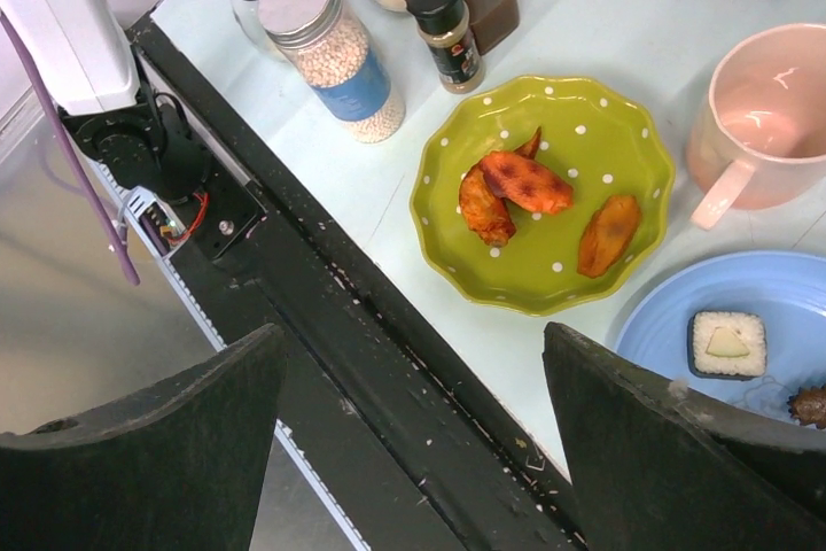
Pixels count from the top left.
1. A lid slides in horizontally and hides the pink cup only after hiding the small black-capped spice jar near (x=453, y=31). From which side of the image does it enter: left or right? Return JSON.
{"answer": "left"}
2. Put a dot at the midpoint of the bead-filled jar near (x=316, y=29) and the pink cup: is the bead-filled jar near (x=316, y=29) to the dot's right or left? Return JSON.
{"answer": "left"}
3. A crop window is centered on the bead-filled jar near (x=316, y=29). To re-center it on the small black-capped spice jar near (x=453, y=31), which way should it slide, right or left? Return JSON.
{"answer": "right"}
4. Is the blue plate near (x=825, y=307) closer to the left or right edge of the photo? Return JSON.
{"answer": "right"}
